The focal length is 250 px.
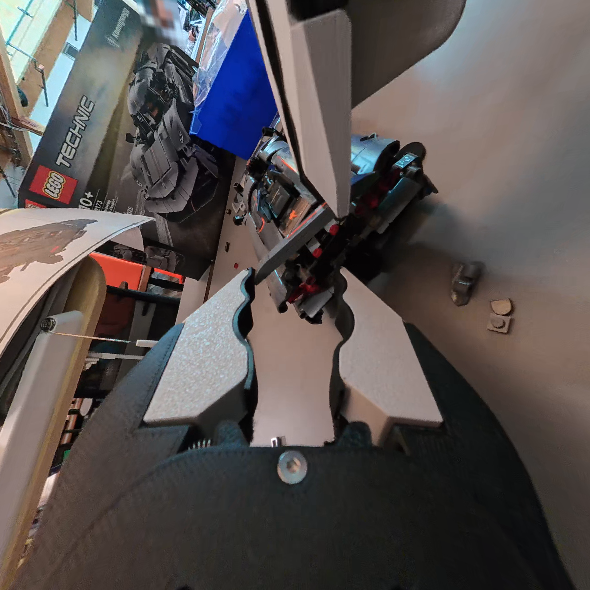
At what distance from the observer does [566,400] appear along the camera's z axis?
10.0 cm

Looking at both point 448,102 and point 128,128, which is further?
point 128,128

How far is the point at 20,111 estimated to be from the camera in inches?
169.99

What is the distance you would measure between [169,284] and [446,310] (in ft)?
6.52

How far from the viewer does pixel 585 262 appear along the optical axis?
0.10 m

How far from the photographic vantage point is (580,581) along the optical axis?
87 millimetres

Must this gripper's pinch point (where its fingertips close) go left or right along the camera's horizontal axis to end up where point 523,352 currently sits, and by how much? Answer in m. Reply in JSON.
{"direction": "right", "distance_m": 0.104}

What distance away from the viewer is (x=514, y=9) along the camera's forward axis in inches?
6.08

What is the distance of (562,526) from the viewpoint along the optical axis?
0.09 m

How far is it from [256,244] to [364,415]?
0.519 feet

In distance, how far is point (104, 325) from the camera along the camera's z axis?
112.0cm

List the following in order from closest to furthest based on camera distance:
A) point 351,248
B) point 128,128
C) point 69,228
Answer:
point 351,248, point 69,228, point 128,128

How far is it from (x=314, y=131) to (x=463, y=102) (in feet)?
0.50

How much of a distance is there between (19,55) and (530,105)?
7.66 m

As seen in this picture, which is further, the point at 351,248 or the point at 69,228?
the point at 69,228

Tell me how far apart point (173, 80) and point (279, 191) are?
0.49 m

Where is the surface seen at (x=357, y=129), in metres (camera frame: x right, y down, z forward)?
(0.061, -0.162, 0.243)

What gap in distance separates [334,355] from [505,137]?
0.16m

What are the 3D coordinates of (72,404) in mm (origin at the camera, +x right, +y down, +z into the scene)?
(-2047, 1010, 2283)

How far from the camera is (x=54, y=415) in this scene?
8.10 inches

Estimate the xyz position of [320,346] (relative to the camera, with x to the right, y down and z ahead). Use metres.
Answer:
(0.022, 0.044, 0.209)

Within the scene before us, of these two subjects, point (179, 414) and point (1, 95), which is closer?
point (179, 414)

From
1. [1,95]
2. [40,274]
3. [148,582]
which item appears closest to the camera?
[148,582]

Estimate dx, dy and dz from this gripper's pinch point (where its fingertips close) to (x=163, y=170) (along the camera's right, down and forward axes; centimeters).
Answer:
(-22.7, -20.0, 27.6)

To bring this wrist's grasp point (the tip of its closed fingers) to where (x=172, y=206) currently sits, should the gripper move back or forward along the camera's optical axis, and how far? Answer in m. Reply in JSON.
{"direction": "forward", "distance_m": 0.280}

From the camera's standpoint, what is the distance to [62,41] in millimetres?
4846

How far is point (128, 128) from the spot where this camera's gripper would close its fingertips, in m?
0.44
